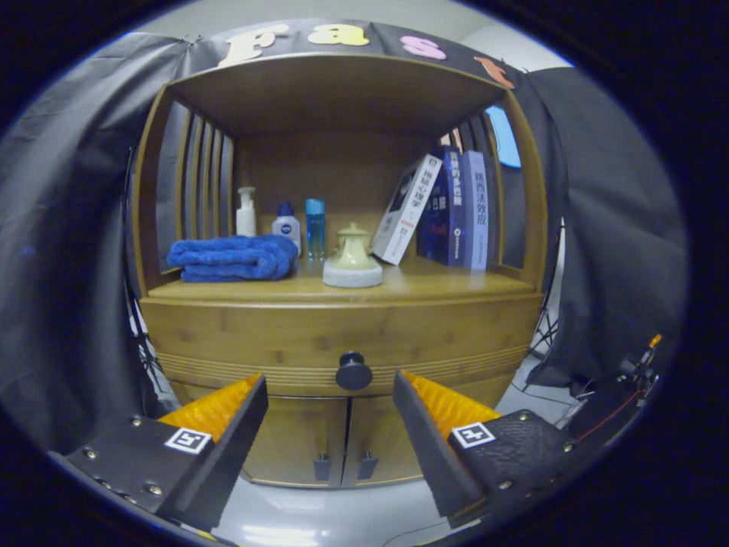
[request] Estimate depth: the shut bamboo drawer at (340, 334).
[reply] Looks like 0.256m.
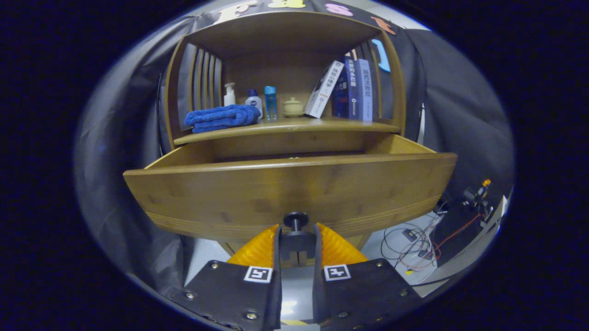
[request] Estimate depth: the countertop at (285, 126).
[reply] Looks like 0.267m.
